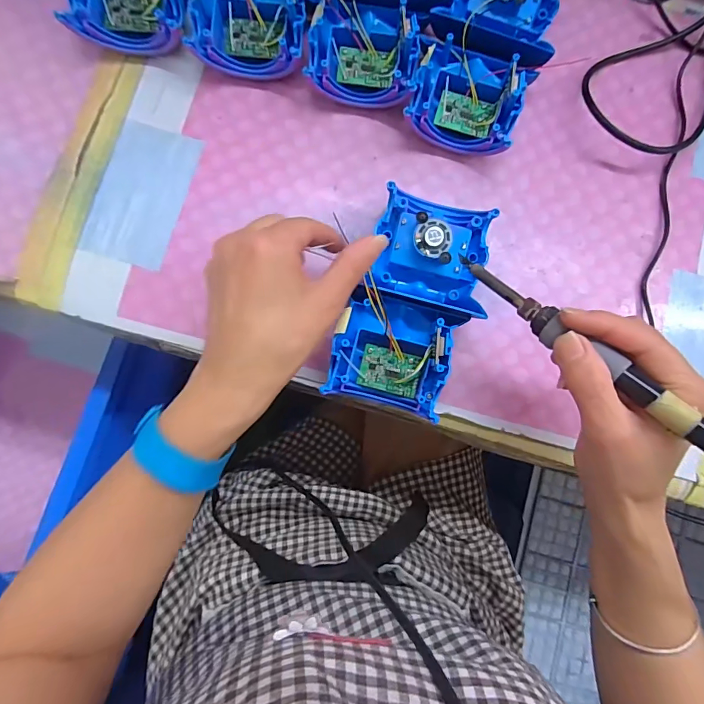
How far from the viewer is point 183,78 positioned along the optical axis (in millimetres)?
338

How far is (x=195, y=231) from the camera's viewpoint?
1.057ft

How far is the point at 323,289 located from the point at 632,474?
19.3 cm

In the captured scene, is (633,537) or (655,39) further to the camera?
(655,39)

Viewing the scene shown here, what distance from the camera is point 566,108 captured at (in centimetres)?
33.7

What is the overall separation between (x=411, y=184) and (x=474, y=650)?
325 millimetres

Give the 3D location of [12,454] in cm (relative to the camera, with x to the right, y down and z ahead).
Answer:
(-46.0, 13.9, 60.4)

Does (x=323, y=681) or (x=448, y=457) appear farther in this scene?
(x=448, y=457)

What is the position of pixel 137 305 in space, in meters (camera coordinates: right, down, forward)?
(-0.158, -0.035, 0.320)

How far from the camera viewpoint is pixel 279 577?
14.47 inches

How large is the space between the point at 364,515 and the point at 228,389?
0.904ft

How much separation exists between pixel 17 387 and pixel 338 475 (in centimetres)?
47.3

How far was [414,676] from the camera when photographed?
0.21m

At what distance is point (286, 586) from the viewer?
0.34 meters

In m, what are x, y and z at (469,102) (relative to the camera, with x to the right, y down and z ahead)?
(0.093, -0.195, 0.315)

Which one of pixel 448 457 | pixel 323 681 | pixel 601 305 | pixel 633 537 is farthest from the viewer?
pixel 448 457

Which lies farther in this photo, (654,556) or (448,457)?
(448,457)

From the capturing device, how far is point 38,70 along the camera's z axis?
0.34 meters

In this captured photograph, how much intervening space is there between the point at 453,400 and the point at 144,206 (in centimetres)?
28.0

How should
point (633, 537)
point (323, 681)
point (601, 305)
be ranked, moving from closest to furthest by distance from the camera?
point (323, 681)
point (633, 537)
point (601, 305)

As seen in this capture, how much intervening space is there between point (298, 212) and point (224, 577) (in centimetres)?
32.1

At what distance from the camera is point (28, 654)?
22.2cm

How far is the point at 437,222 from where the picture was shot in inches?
11.23
